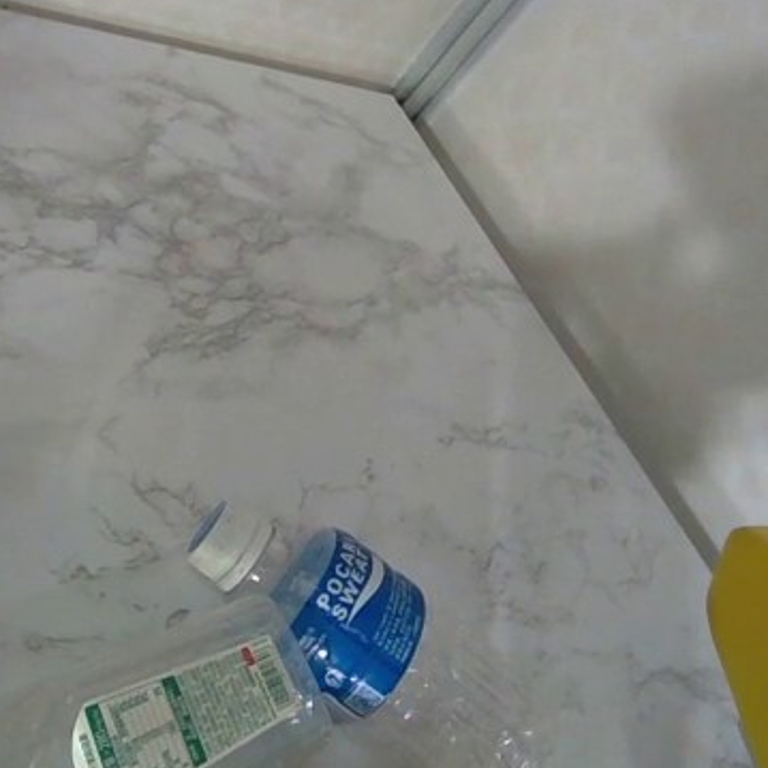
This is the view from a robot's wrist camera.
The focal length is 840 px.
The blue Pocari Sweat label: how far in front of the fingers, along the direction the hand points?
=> Roughly 14.3 cm.
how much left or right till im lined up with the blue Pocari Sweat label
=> 1.8 cm right.
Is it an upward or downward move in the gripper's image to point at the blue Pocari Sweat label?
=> Down.
